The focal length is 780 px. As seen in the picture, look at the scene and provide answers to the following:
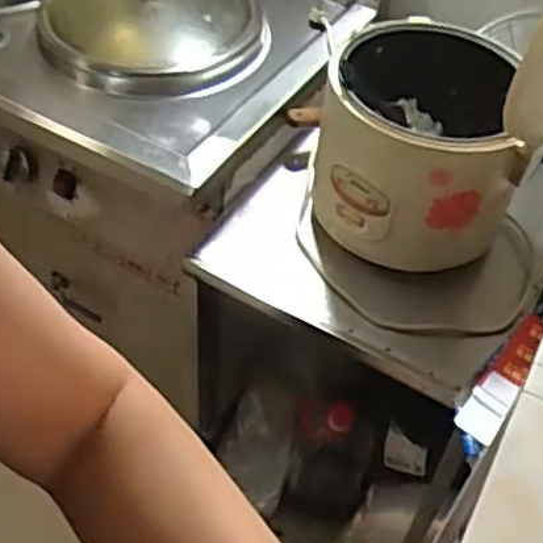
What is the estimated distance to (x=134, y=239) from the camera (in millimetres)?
1102

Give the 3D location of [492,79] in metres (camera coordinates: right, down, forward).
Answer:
(0.275, -0.239, 0.959)

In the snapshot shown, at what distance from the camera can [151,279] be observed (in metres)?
1.141

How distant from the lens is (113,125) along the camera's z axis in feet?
3.220

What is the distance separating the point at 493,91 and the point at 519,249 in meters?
0.203

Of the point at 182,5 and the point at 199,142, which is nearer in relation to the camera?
the point at 199,142

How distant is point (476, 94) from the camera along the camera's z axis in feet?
3.191

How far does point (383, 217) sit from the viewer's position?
87.9 centimetres

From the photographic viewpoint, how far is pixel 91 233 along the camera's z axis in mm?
1130

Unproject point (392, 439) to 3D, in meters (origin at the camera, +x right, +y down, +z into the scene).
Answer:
(0.202, 0.280, 1.307)

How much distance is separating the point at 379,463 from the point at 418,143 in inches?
27.49

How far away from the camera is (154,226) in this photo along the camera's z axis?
106.4 cm

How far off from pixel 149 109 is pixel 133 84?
0.037 meters

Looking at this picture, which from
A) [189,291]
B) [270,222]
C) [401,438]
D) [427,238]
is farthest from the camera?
[401,438]

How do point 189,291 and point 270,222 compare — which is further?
point 189,291

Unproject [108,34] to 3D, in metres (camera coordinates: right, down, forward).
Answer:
(-0.221, -0.321, 1.062)

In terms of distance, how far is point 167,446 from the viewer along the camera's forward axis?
37.7cm

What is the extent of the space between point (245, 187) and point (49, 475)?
67.1cm

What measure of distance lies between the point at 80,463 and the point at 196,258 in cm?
58.2

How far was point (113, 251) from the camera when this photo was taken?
3.736 feet

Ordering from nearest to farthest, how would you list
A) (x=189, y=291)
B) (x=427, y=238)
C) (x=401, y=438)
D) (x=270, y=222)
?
(x=427, y=238)
(x=270, y=222)
(x=189, y=291)
(x=401, y=438)

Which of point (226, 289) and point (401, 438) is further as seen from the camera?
point (401, 438)

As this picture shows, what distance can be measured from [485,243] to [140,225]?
0.462 m
